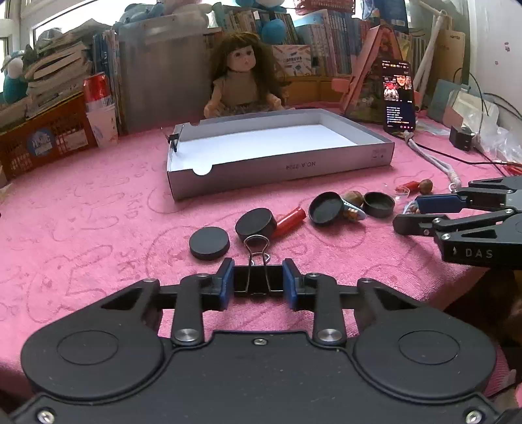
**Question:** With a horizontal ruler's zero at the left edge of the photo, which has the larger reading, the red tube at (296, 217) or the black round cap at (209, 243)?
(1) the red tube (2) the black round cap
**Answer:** (1) the red tube

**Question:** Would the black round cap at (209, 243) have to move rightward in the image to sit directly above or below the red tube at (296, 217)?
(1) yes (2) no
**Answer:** (1) yes

